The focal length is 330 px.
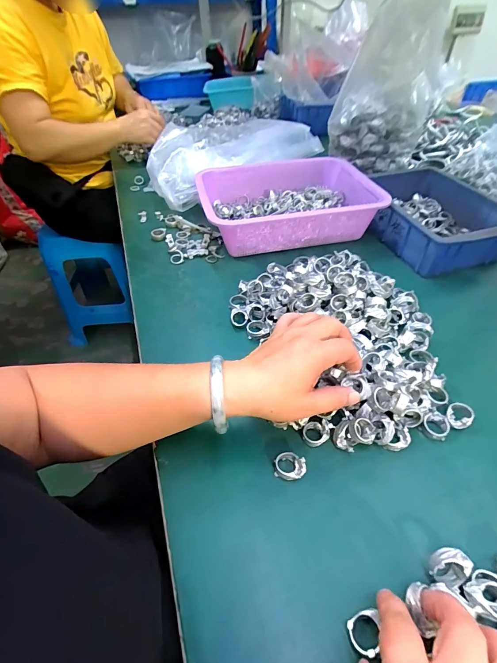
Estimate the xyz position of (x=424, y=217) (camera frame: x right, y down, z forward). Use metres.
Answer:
(0.322, -0.208, 0.597)

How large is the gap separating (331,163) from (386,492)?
23.78 inches

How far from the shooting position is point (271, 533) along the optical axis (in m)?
0.269

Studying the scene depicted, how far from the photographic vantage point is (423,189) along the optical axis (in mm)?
642

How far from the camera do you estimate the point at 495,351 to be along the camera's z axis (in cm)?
41.1

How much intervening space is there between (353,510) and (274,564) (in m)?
0.080

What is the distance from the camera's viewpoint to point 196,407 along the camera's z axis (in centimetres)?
27.6

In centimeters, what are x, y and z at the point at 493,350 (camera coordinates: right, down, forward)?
(30.9, 2.4, 41.1)

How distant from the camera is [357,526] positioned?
0.272m

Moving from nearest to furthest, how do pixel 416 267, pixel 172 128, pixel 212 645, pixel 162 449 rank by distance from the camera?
pixel 212 645 → pixel 162 449 → pixel 416 267 → pixel 172 128

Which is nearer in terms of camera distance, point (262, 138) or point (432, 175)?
point (432, 175)

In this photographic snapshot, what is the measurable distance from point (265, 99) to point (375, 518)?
1157mm

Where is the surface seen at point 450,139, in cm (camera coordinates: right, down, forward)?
(50.5, -48.0, 81.6)

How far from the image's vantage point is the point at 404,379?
0.335m

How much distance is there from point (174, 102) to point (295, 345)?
1.361 metres

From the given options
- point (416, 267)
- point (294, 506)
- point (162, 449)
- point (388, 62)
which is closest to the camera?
point (294, 506)

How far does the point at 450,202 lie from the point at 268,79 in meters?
0.711

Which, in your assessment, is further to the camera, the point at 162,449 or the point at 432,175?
the point at 432,175

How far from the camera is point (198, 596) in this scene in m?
0.242

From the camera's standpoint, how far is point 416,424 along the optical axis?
33.2 cm

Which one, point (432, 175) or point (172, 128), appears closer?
point (432, 175)

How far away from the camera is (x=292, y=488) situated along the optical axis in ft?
0.971

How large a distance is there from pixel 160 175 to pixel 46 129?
1.113ft
